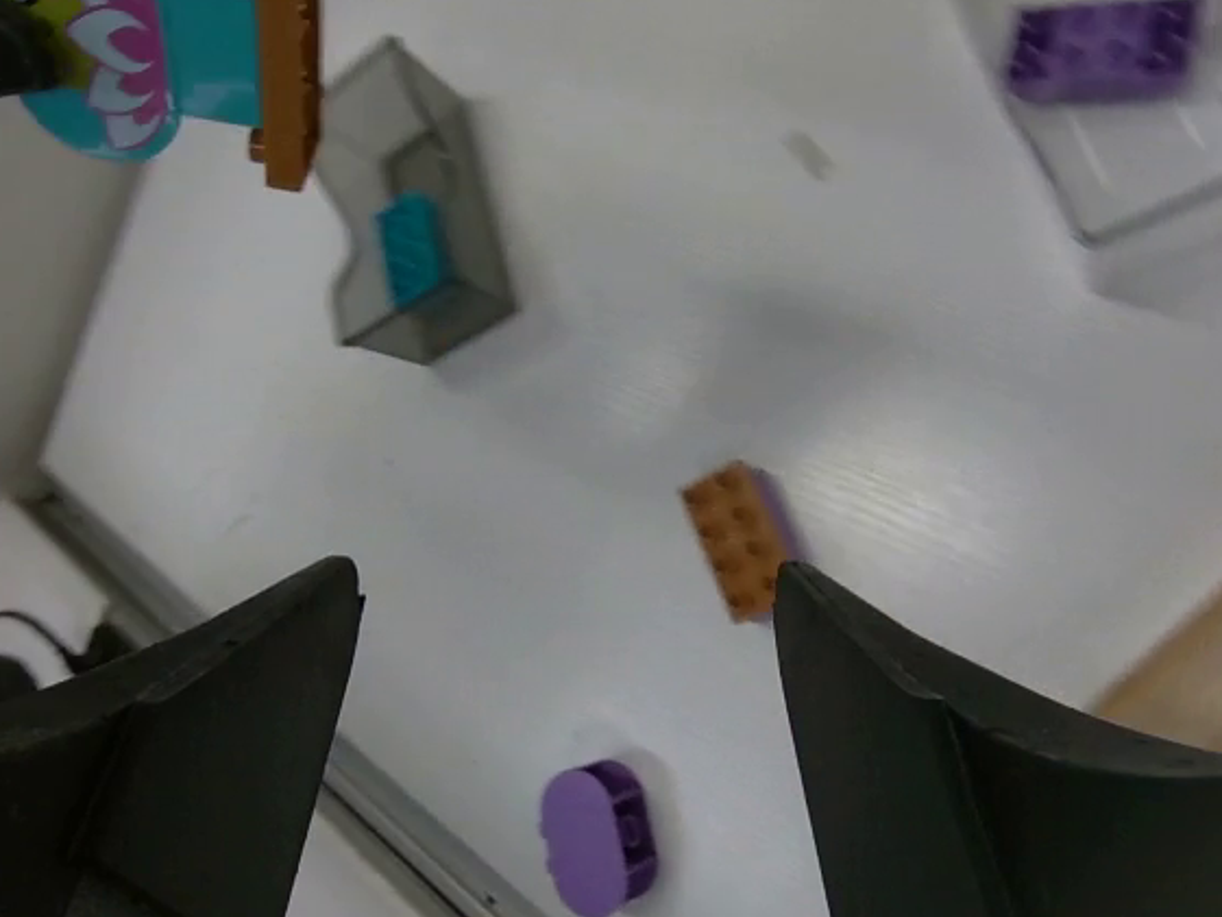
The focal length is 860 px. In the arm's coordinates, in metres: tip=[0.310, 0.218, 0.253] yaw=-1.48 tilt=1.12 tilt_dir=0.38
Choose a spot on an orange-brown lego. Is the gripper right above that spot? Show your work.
Orange-brown lego: pixel (730, 510)
Going straight down, the gripper lands at: (884, 596)
Gap right in the image ~ -0.055 m
Gap up in the image ~ 0.036 m
Image right, in the arm's axes = (cos(yaw), sin(yaw)) = (cos(-1.48), sin(-1.48)) = (0.091, -0.996)
Image up, in the arm's axes = (-sin(yaw), cos(yaw)) = (0.996, 0.091)
Move = gap right * image right + gap up * image up = -0.055 * (0.091, -0.996) + 0.036 * (0.996, 0.091) = (0.031, 0.058) m
Goal = tip + move = (0.310, 0.218) + (0.031, 0.058) = (0.341, 0.276) m
Distance to move = sqrt(0.031**2 + 0.058**2) = 0.066 m
Lined up (within 0.02 m)? 0.066 >= 0.02, so no
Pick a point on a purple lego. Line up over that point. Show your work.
Purple lego: pixel (1096, 49)
Going straight down, the gripper lands at: (884, 596)
Gap right in the image ~ 0.096 m
Gap up in the image ~ 0.203 m
Image right, in the arm's axes = (cos(yaw), sin(yaw)) = (cos(-1.48), sin(-1.48)) = (0.091, -0.996)
Image up, in the arm's axes = (-sin(yaw), cos(yaw)) = (0.996, 0.091)
Move = gap right * image right + gap up * image up = 0.096 * (0.091, -0.996) + 0.203 * (0.996, 0.091) = (0.211, -0.077) m
Goal = tip + move = (0.310, 0.218) + (0.211, -0.077) = (0.521, 0.141) m
Distance to move = sqrt(0.211**2 + (-0.077)**2) = 0.225 m
Lined up already (within 0.02 m)? 0.225 >= 0.02, so no
